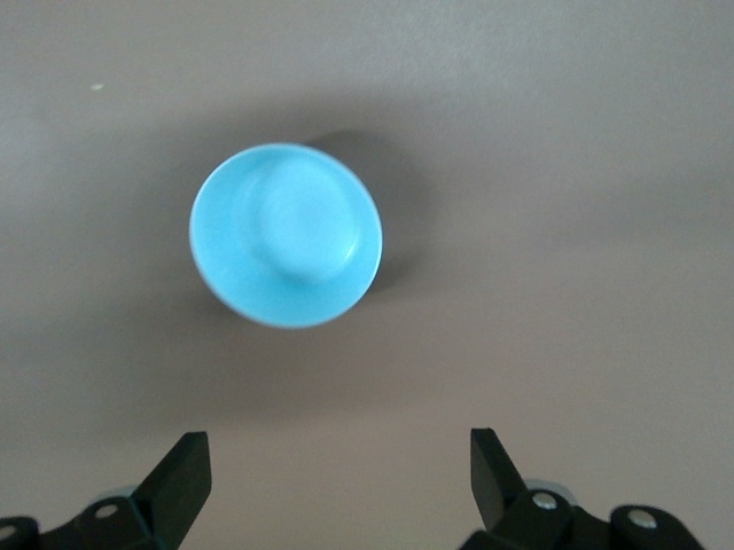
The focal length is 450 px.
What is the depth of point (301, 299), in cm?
32.2
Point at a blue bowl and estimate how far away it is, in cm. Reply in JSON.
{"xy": [287, 229], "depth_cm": 31.7}
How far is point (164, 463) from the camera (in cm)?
12.6
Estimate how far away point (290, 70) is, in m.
0.282
